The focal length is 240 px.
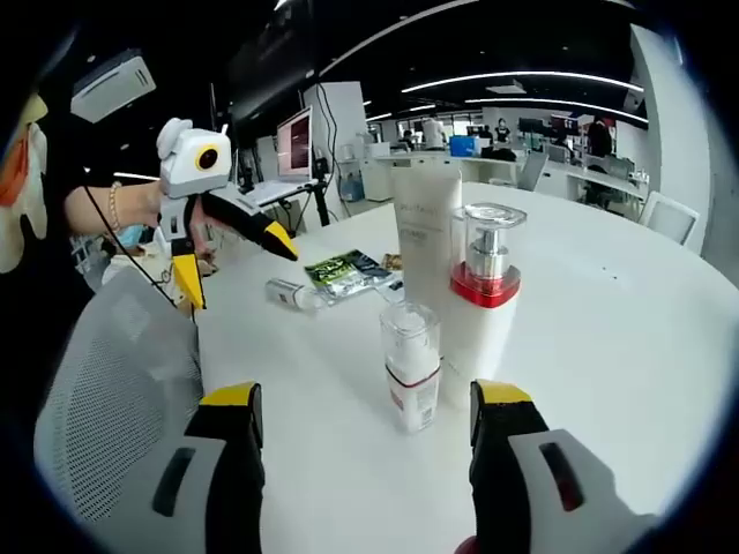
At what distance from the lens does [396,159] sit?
3.455 m

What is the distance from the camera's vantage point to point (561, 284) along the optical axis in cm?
29.7

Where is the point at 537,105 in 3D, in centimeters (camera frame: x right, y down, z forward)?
(385.5, -387.7, 341.6)

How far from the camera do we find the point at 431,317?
4.89 inches

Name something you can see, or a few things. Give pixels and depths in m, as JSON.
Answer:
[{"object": "small bottle", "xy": [412, 375], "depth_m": 0.128}, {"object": "sachets", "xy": [346, 270], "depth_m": 0.440}, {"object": "pump bottle", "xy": [486, 312], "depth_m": 0.125}]

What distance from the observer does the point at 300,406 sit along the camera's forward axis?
21.5cm

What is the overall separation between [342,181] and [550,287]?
427.3 cm

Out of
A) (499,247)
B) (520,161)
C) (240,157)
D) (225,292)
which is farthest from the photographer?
(520,161)

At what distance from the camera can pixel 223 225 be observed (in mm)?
243

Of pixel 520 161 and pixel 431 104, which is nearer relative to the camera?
pixel 520 161

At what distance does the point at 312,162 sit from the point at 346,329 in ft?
1.896

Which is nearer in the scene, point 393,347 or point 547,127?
point 393,347

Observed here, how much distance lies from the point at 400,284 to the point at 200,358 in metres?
0.332

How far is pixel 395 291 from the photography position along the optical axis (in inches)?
14.41

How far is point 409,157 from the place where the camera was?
9.597 feet

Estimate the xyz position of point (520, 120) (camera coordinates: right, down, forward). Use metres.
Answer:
(3.343, -3.414, 3.696)

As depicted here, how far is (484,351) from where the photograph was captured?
0.141 metres

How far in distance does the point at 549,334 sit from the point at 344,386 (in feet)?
0.810
